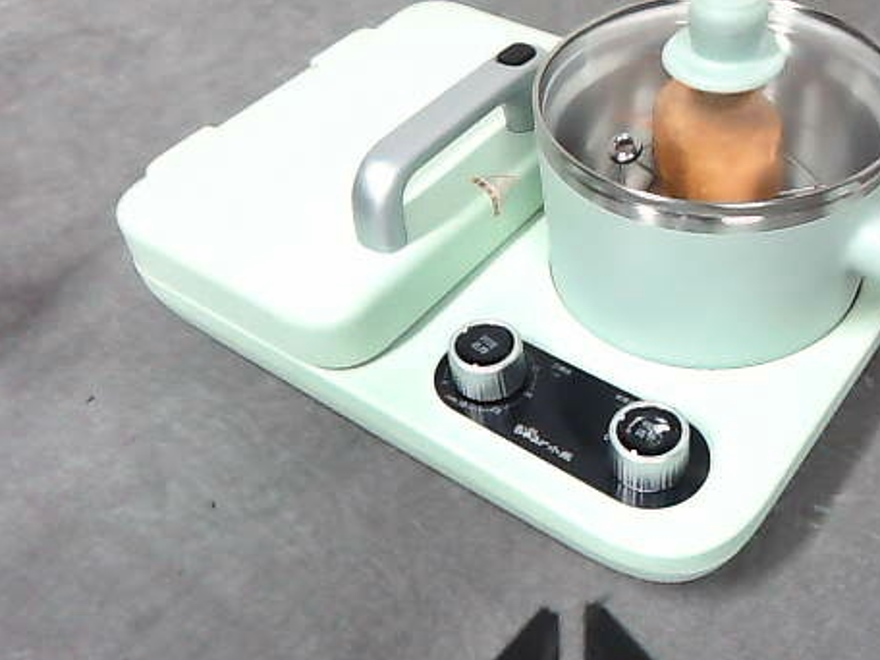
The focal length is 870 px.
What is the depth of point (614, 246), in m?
0.356
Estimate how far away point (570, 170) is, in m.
0.348
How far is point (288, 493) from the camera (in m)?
0.424
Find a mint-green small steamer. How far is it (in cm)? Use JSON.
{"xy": [687, 284], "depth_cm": 35.2}
